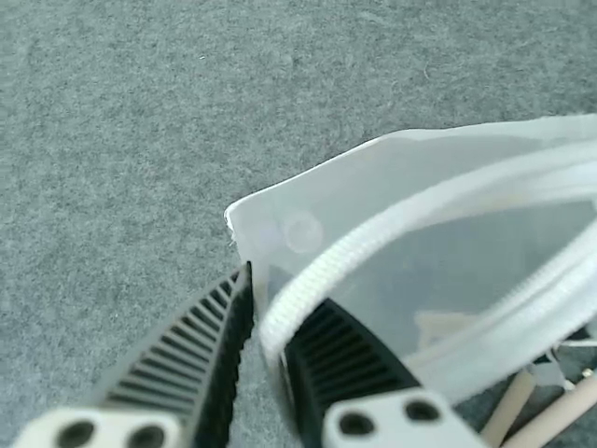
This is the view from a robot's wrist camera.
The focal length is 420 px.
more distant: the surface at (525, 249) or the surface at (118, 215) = The surface at (118, 215).
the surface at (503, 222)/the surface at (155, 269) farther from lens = The surface at (155, 269).
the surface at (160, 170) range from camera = 30.5 cm.
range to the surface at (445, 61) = 30.4 cm.
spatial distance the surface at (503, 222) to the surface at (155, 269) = 21.3 cm.
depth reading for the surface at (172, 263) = 28.4 cm.
